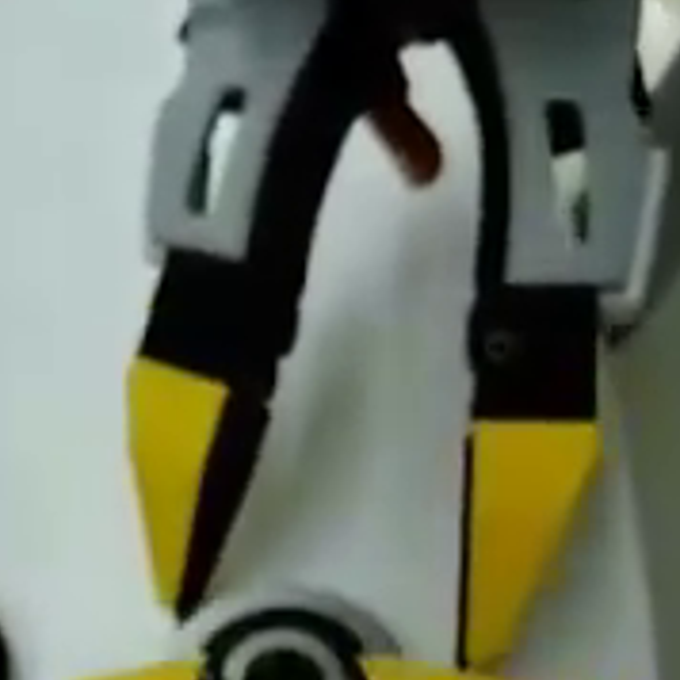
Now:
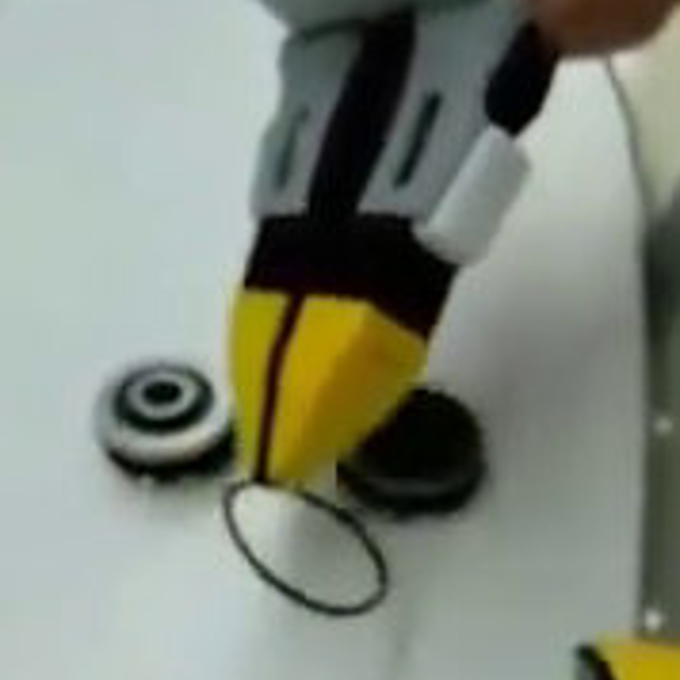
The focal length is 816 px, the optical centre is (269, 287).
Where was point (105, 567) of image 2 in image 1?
out of view
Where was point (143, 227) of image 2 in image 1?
out of view
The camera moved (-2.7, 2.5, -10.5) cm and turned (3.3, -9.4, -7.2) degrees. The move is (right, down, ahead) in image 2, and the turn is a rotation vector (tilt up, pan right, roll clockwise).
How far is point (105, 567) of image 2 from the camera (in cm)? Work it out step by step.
Same point in image 1: out of view, so can't triangulate
Depth ~ 21.2 cm
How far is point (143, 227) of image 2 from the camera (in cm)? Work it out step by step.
Same point in image 1: out of view, so can't triangulate
Depth ~ 35.0 cm
